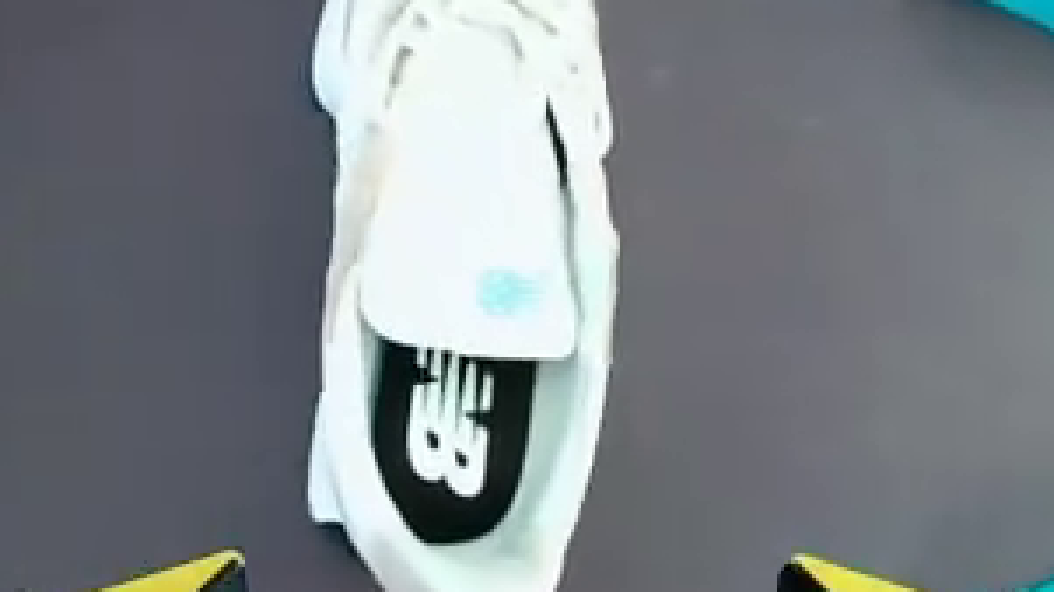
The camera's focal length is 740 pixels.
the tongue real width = 2.1 inches.
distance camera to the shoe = 8.2 inches.
